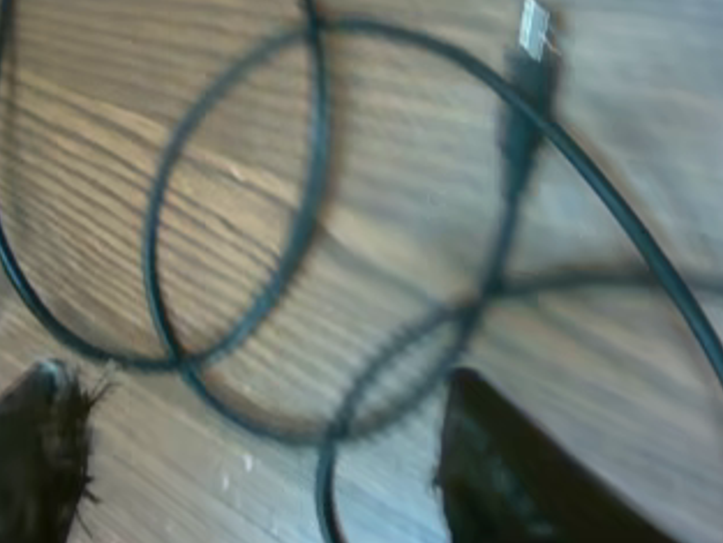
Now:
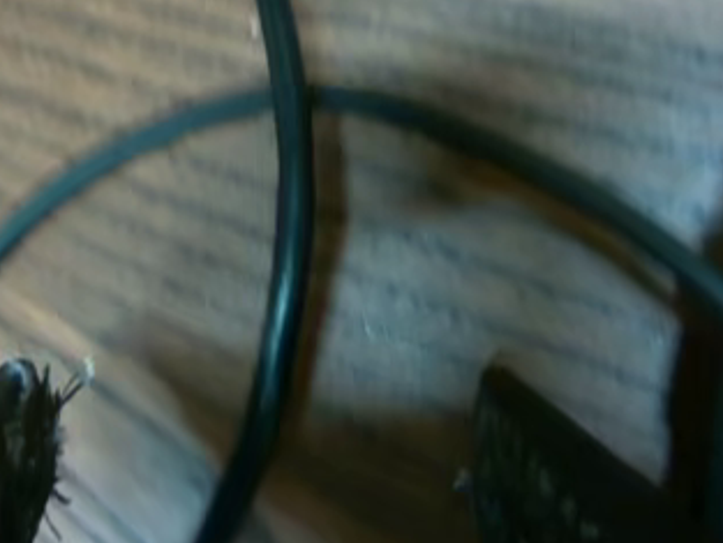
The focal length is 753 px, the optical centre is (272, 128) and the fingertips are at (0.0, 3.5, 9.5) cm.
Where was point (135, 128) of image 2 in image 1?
[245, 56]
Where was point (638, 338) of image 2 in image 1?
[482, 112]
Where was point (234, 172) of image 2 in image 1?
[295, 69]
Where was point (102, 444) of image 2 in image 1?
[250, 212]
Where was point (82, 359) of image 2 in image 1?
[233, 172]
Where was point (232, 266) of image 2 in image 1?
[298, 116]
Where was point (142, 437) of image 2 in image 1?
[268, 205]
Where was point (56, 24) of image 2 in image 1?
[200, 10]
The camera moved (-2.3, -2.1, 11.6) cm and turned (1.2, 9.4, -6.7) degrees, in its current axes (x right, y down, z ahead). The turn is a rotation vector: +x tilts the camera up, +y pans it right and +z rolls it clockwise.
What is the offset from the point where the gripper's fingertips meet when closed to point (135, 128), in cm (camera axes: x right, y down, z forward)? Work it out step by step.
In image 1: (245, 56)
Lens distortion: small
Corrected for the turn = (245, 56) rotated by (-1.2, -9.4, 6.7) degrees = (128, 61)
Parallax in y = 61 - 128 = -67 px
Pixels from centre = 61 - 128 = -67 px
Depth = (focal length * move down - pixels from centre * move ahead) / parallax = (753 * (-2.1) - (-67) * 11.6) / (-67) = (-1581.3 - (-777.2)) / (-67) = -804.1 / (-67) = 12.0 cm
Right of the camera = (x - centre x) * depth / focal length = (135 - 272) * 12.0 / 753 = -2.2 cm
Down from the camera = (y - centre y) * depth / focal length = (128 - 128) * 12.0 / 753 = 0.0 cm
Offset = (right, down, depth) - fingertips = (-2.2, 0.0, 12.0) - (0.0, 3.5, 9.5) = (-2.2, -3.5, 2.5) cm
Would the fingertips close on that exact spot? no
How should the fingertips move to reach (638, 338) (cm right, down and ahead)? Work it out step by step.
In image 1: (482, 112)
Lens distortion: small
Corrected for the turn = (482, 112) rotated by (-1.2, -9.4, 6.7) degrees = (353, 145)
Parallax in x = 353 - 638 = -285 px
Pixels from centre = 353 - 272 = 81 px
Depth = (focal length * move right - pixels from centre * move ahead) / parallax = (753 * (-2.3) - 81 * 11.6) / (-285) = (-1731.9 - 939.6) / (-285) = -2671.5 / (-285) = 9.4 cm
Right of the camera = (x - centre x) * depth / focal length = (638 - 272) * 9.4 / 753 = 4.6 cm
Down from the camera = (y - centre y) * depth / focal length = (338 - 128) * 9.4 / 753 = 2.6 cm
Offset = (right, down, depth) - fingertips = (4.6, 2.6, 9.4) - (0.0, 3.5, 9.5) = (4.6, -0.9, -0.1) cm
Would the fingertips close on that exact spot? maybe
